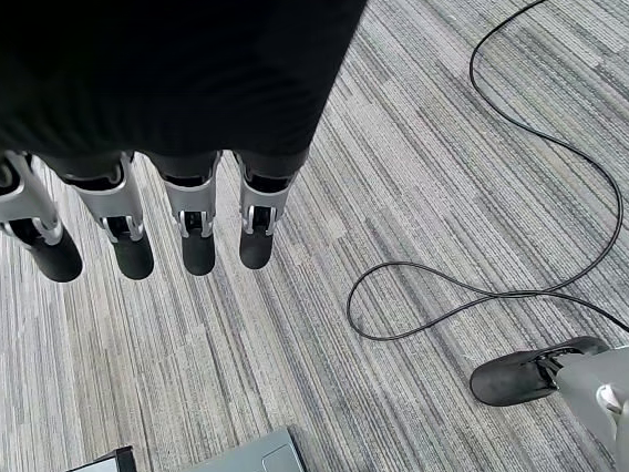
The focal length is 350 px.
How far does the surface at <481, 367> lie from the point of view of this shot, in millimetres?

I'd estimate 572 mm.

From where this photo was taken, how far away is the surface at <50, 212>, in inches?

The camera is 4.1 in from the surface at <50, 212>.

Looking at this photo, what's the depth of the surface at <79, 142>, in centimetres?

It's about 5.9 cm away.

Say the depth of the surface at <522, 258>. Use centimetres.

It's roughly 61.6 cm from the lens.

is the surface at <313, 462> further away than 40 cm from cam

Yes.

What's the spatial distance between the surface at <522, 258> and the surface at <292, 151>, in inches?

Around 25.2 in.

